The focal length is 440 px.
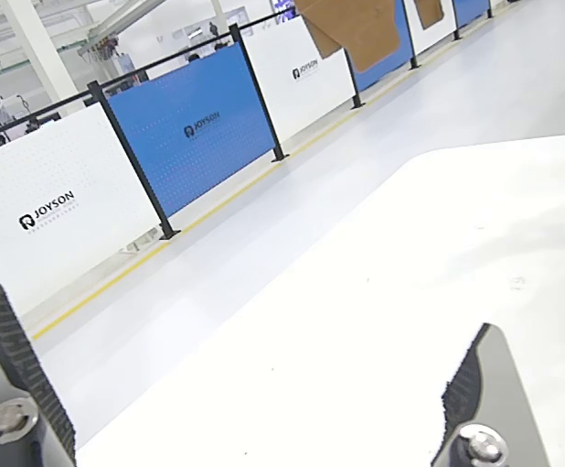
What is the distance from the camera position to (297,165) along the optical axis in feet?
12.155

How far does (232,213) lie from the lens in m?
3.182

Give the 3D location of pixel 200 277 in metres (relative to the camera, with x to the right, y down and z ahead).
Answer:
(-0.446, 0.240, 2.376)

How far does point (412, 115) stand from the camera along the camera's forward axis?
3.831m

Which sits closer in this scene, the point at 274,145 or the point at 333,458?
the point at 333,458

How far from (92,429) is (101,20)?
18.658ft

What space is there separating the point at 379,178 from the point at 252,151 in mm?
1424

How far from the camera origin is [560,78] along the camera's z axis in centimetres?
335.9

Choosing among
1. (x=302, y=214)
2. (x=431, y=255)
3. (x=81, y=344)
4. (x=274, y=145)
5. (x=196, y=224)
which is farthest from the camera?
(x=274, y=145)

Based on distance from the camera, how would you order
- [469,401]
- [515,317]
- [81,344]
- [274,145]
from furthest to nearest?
[274,145] > [81,344] > [515,317] > [469,401]

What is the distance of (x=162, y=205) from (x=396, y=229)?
276.9 cm

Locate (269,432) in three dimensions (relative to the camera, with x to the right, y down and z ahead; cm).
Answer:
(-1.1, 18.0, 37.8)

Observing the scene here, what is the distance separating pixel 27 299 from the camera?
2504 mm

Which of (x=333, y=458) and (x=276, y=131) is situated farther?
(x=276, y=131)

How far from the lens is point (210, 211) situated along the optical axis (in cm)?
340.9

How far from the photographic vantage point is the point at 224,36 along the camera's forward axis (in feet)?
12.512

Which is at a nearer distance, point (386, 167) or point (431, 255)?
point (431, 255)

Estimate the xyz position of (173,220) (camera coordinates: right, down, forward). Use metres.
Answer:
(-0.830, -0.103, 3.341)

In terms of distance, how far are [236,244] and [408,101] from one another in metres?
2.507

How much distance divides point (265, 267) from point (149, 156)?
1.458m

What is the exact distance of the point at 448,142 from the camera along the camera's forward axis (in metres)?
2.973

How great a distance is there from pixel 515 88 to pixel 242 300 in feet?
9.085

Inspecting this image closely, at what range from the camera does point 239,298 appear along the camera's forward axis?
2.025m
